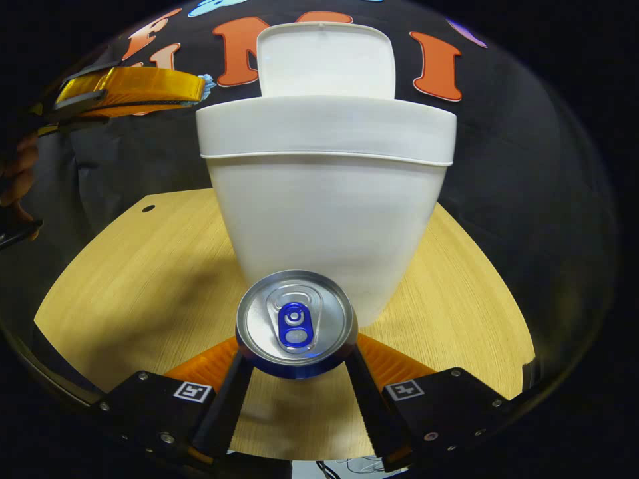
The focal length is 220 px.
the wood-grain desk near (148, 279) further than 7 in from cam
Yes or no?
Answer:
yes
Distance, pixel (378, 378) to the pop can near (297, 322) (inches)?
Answer:
2.2
Which is more close to camera, the pop can near (297, 322) or pixel (411, 283)?
Answer:
pop can near (297, 322)
From where this photo was taken, how far away is pixel (378, 378) (inches)?
Answer:
3.2
Depth of pixel (271, 132) from the viewer (inches)?
Answer:
5.0
